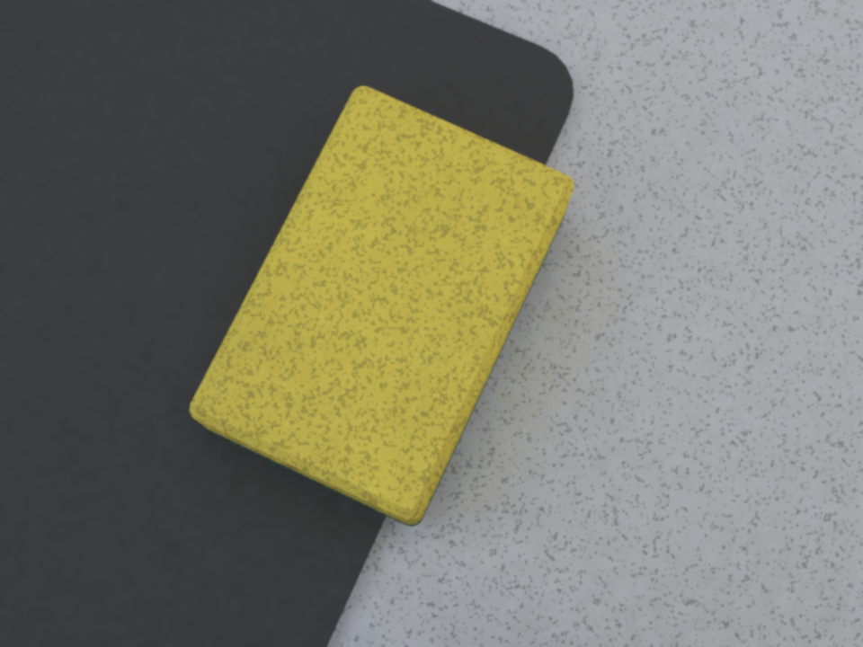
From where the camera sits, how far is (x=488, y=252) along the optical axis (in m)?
0.281

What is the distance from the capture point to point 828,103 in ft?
1.041

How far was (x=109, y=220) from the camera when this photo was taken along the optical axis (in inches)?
12.11

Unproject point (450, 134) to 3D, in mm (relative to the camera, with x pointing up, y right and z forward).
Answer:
(43, 4, 287)

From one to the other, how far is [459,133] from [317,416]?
7.2 centimetres

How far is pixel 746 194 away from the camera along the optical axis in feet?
1.023

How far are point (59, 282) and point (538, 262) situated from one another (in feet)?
0.382

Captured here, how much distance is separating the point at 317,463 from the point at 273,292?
0.129ft

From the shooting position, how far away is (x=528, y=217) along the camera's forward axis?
283mm

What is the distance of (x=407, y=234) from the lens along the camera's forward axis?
282 mm

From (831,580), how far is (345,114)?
15.6cm

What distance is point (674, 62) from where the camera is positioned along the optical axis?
320 millimetres

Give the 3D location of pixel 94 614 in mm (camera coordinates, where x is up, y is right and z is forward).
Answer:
(-67, -77, 287)

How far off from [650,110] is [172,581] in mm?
164

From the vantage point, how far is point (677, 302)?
1.003ft

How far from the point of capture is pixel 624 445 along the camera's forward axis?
0.977 ft

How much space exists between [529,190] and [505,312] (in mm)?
29

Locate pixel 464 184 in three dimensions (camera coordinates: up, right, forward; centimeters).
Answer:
(3.2, 0.7, 28.4)
